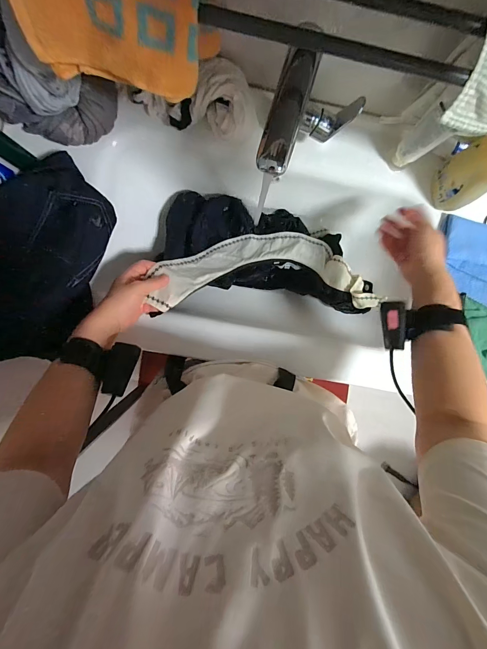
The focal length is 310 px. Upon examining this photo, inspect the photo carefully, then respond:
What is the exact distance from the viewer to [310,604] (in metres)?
0.187

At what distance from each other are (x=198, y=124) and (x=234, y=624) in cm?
59.6

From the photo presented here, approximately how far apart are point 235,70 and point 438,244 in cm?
40.2

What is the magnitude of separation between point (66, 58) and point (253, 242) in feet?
1.240

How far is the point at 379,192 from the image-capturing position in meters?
0.556

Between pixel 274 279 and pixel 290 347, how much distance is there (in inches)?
5.44

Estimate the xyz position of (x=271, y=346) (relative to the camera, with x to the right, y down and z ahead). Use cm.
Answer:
(5.8, 3.6, 62.1)

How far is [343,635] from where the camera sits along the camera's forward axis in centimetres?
17.4

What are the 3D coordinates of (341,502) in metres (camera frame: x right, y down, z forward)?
(0.072, 0.126, 0.234)

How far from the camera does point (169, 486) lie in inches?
9.33

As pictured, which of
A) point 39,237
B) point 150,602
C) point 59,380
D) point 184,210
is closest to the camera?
point 150,602

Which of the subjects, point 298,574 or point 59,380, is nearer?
point 298,574

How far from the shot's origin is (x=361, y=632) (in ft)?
0.570

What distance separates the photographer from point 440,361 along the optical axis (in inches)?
14.90

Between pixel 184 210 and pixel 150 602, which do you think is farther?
pixel 184 210

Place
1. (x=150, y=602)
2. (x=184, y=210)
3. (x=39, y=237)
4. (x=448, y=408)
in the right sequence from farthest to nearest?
(x=184, y=210) → (x=39, y=237) → (x=448, y=408) → (x=150, y=602)

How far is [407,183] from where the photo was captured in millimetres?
522

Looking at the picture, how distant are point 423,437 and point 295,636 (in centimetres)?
26.9

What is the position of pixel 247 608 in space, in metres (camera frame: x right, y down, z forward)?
(0.004, 0.153, 0.185)

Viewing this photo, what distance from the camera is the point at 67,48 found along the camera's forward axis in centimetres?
30.6

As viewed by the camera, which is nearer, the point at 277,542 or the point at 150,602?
the point at 150,602

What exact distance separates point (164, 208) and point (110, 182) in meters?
0.113

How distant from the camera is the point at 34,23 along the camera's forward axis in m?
0.283
